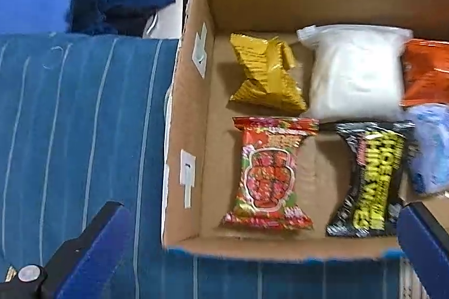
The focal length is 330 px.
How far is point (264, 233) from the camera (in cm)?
30.7
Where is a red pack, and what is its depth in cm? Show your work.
Pixel: (268, 172)
Endpoints: (267, 229), (272, 117)
Size in the image = √((272 − 267)² + (229 − 117)²) = 112 px
Physical size ≈ 10.6 cm
Distance = focal length × physical size ÷ size in the image = 330 × 10.6 ÷ 112 = 31.2 cm
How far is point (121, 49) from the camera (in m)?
0.381
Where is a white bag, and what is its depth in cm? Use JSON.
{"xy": [354, 72], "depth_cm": 30.7}
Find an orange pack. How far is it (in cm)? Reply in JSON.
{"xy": [433, 72], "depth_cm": 30.6}
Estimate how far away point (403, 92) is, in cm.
30.7
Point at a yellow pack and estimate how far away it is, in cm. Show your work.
Pixel: (265, 74)
Endpoints: (268, 39), (268, 108)
Size in the image = 108 − 39 = 69 px
Physical size ≈ 7.0 cm
Distance = focal length × physical size ÷ size in the image = 330 × 7.0 ÷ 69 = 33.5 cm
